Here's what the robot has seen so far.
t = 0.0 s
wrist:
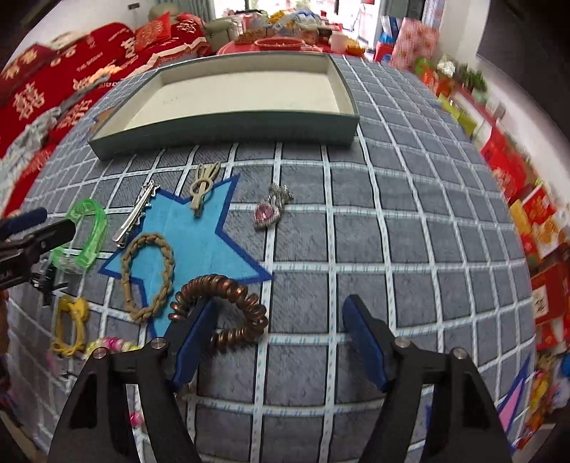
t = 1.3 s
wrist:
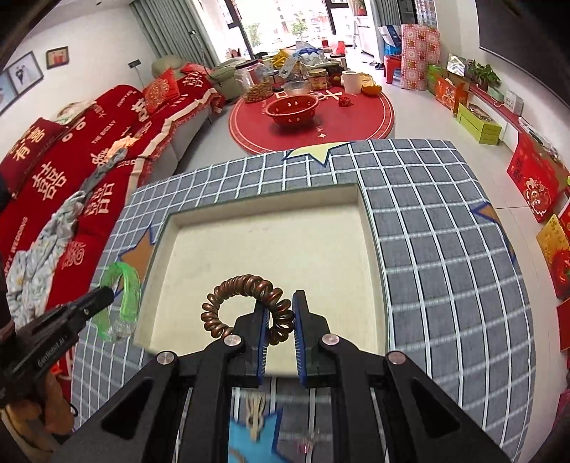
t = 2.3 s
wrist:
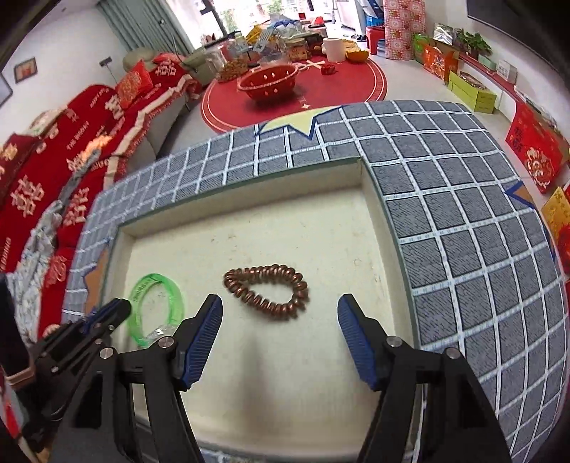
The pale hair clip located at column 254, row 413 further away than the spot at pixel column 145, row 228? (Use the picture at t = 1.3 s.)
No
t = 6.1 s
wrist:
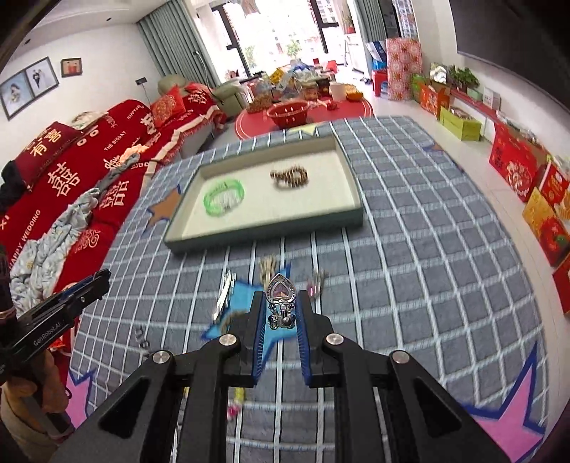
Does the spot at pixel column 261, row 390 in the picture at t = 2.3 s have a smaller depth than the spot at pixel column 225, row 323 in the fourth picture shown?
Yes
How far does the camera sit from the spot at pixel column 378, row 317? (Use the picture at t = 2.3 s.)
Approx. 0.138 meters
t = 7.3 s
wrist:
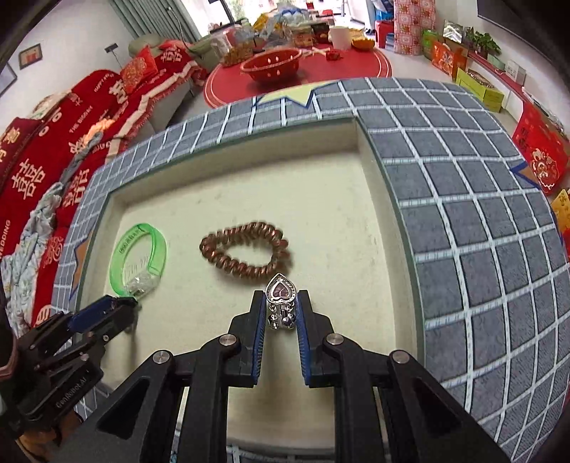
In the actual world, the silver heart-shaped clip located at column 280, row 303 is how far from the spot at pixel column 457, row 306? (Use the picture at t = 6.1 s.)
Approx. 0.194 meters
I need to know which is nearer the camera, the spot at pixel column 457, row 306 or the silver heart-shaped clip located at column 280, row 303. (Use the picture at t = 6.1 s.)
The silver heart-shaped clip located at column 280, row 303
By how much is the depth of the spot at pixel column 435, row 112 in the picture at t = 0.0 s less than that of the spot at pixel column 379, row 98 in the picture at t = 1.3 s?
0.437 meters
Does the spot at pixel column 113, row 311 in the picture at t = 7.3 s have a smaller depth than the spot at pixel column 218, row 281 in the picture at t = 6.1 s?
Yes
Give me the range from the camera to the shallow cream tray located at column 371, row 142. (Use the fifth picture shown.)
Approx. 0.130 meters
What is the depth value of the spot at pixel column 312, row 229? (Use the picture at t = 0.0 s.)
Approx. 0.144 meters
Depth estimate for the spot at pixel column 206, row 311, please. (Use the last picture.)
Approx. 0.145 meters
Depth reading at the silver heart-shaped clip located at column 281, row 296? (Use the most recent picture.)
Approx. 0.126 meters
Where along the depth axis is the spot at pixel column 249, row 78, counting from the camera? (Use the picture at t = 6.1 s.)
Approx. 0.968 meters
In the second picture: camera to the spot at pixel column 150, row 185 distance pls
Approx. 0.471 meters
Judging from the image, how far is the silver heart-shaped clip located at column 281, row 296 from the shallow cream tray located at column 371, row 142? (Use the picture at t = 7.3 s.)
Approx. 0.117 meters
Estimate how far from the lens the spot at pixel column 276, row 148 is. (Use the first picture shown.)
Approx. 0.178 meters
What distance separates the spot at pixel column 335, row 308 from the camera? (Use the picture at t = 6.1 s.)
Approx. 0.213 meters
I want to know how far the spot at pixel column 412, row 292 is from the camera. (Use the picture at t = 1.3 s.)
Approx. 0.200 meters
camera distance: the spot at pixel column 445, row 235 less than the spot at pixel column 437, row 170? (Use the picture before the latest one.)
Yes
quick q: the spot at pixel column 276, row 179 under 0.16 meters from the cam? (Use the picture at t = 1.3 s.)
No
